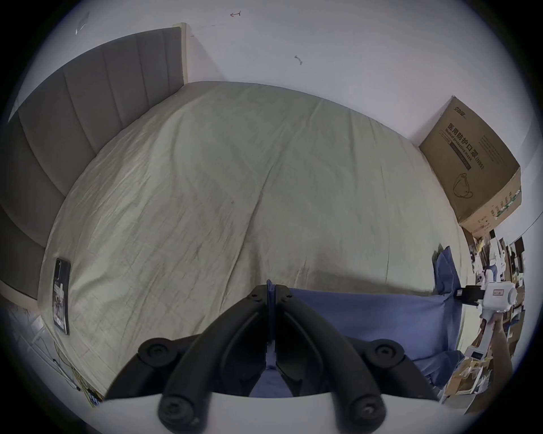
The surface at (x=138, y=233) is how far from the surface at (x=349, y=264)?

342 mm

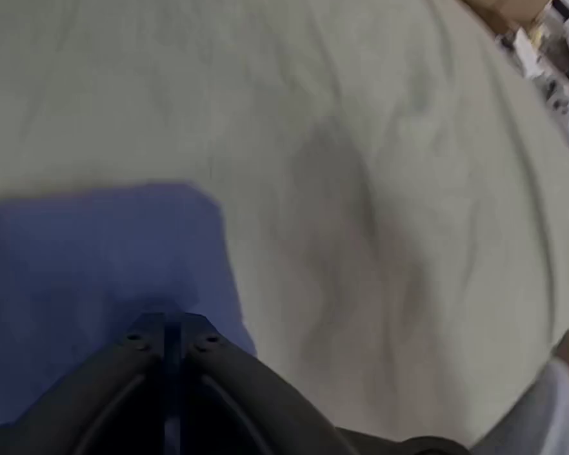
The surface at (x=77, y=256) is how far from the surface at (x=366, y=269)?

165 mm

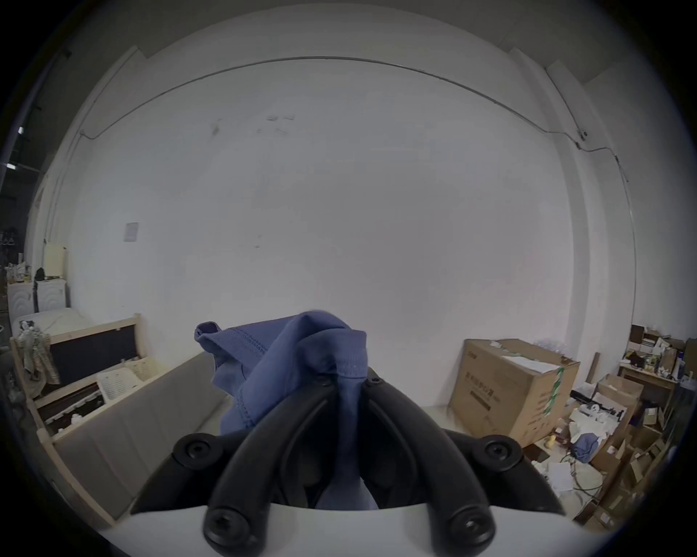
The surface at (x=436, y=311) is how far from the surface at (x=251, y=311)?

1094 mm

